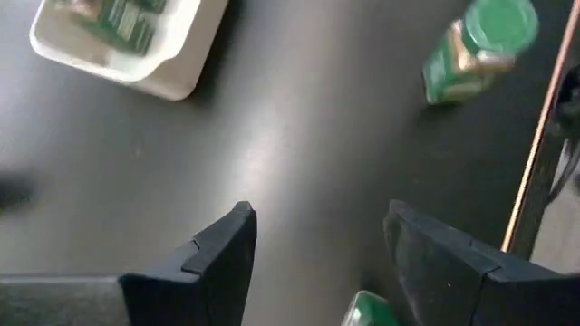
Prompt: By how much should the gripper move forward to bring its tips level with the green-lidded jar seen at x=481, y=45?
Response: 13.0 centimetres

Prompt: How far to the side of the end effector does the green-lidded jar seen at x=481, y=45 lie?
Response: right: 12.5 centimetres

